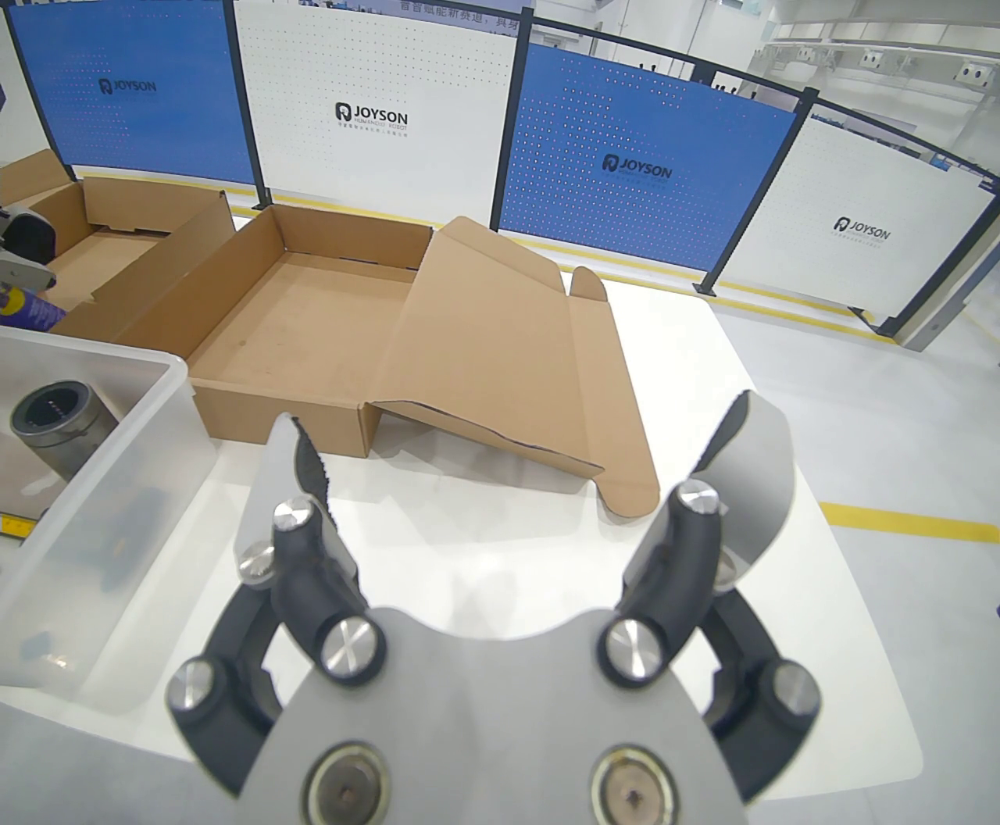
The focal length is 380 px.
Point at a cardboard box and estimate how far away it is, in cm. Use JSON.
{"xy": [314, 316], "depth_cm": 42.7}
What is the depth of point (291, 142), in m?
2.099
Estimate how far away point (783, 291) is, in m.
2.466
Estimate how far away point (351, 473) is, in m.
0.303
